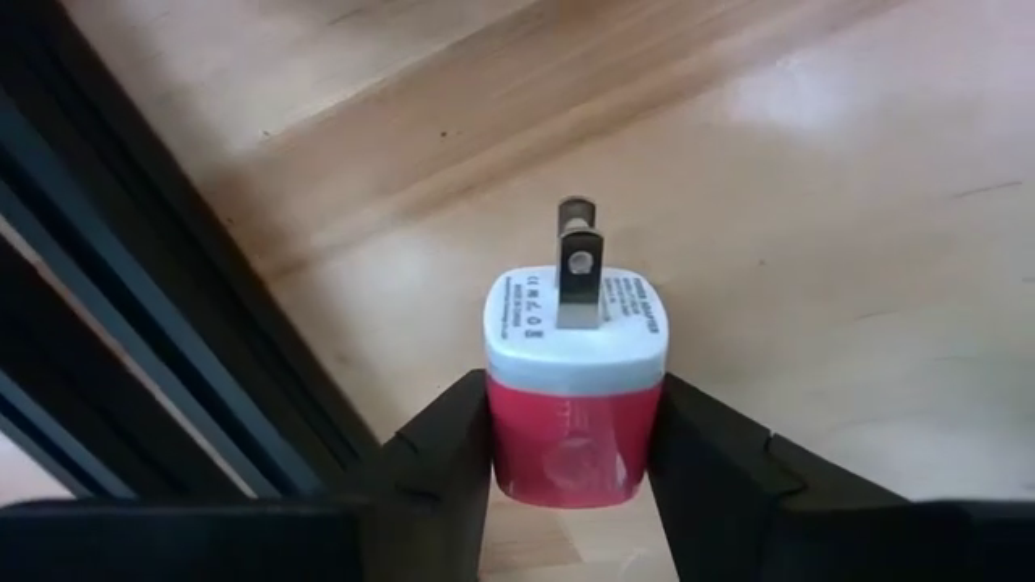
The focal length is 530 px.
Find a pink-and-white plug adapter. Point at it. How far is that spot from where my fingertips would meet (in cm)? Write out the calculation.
Where the fingertips would meet: pixel (570, 387), depth ≈ 11.0 cm
Pink-and-white plug adapter: pixel (576, 322), depth ≈ 8.5 cm
Ahead = object depth - fingertip depth = 8.5 - 11.0 = -2.5 cm
Right of the fingertips ≈ -0.1 cm
Down from the fingertips ≈ -1.5 cm
Distance = √(ahead² + right² + down²) = √((-2.5)² + (-0.1)² + (-1.5)²) = 2.9 cm
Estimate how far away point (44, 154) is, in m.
0.092
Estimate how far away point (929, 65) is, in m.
0.080
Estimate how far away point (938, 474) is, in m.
0.117
